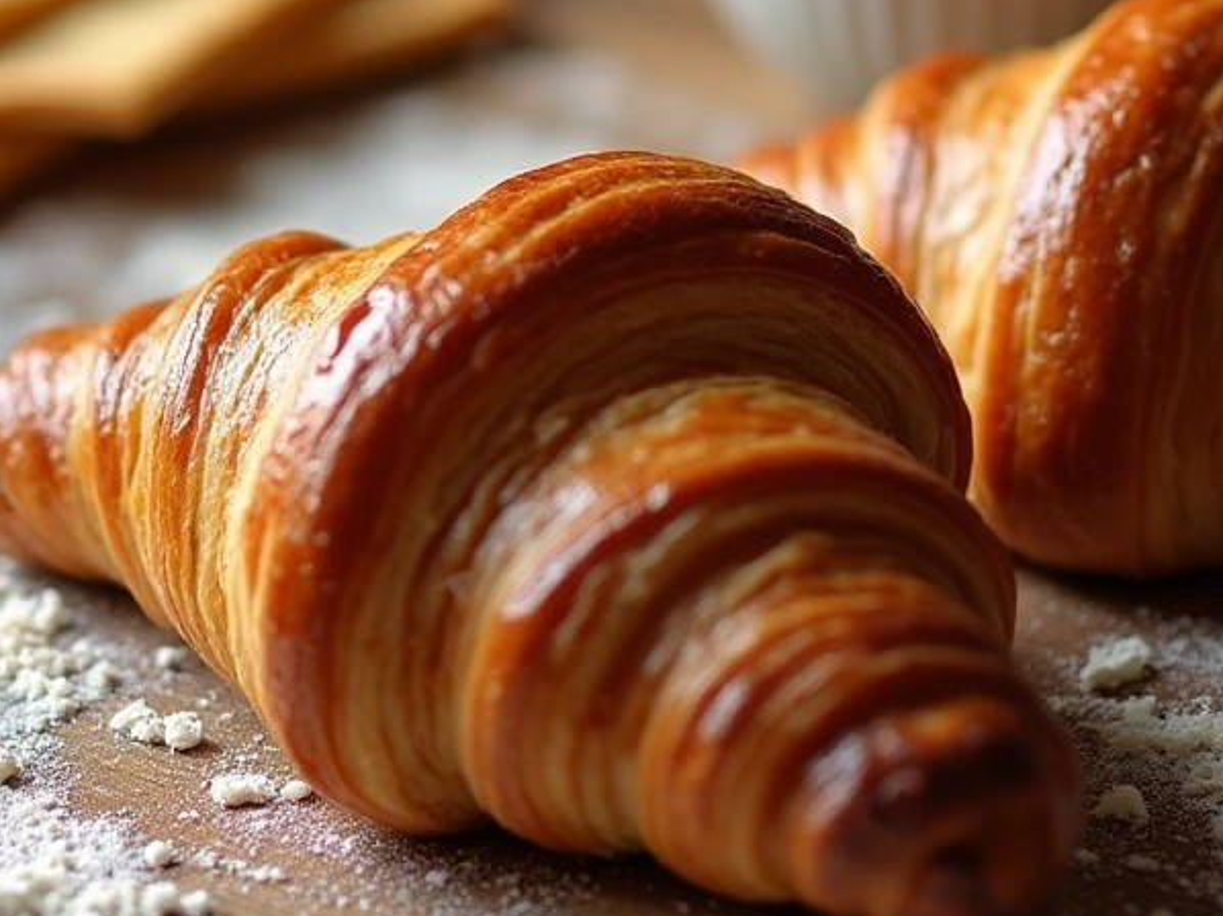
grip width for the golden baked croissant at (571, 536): 6.8cm
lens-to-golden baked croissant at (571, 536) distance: 43.1cm
